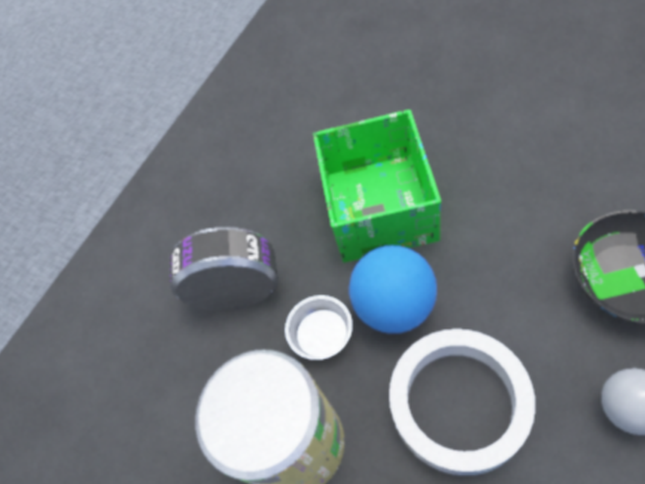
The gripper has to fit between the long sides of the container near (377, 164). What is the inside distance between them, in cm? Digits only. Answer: 8
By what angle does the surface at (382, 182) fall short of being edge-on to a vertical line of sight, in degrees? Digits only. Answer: 90
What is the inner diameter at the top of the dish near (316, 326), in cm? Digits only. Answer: 5
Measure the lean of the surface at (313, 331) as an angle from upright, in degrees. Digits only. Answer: 90
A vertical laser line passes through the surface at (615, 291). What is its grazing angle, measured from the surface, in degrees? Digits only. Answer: 90
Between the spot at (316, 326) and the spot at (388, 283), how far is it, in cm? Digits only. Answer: 9
